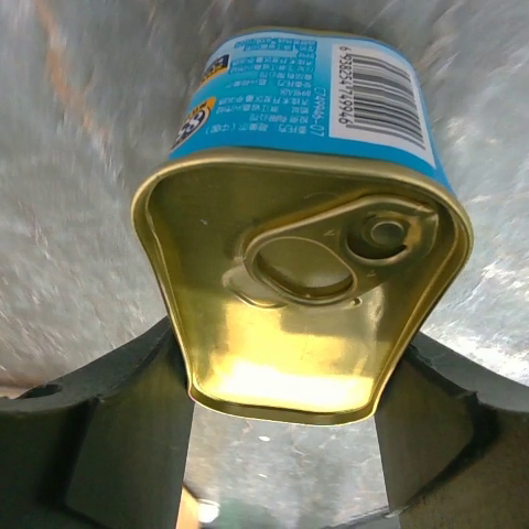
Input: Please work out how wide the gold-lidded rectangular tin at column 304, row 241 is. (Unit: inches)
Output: 2.2
